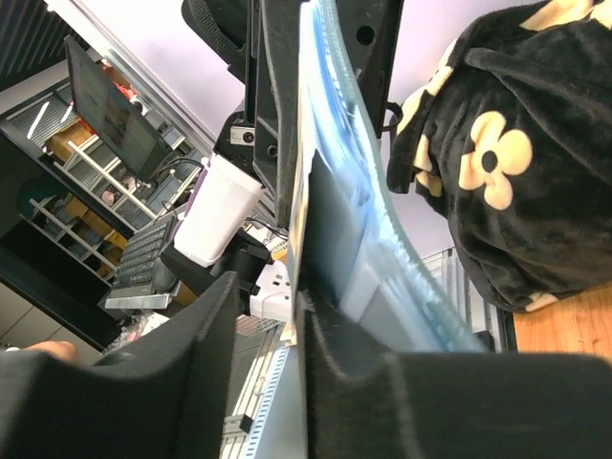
- Determine whether pixel (106, 216) or pixel (545, 100) is closer to the camera. Use a full sentence.
- When pixel (106, 216) and pixel (545, 100) are compared by distance to the camera, the closer is pixel (545, 100).
- What's the camera depth reading for pixel (515, 307) (cm)? Use a full sentence.
- In camera coordinates, pixel (515, 307) has a depth of 56.9 centimetres.
- which one is more distant pixel (401, 126) or pixel (39, 184)
Use a full sentence.
- In this photo, of pixel (401, 126) and pixel (39, 184), the more distant one is pixel (39, 184).
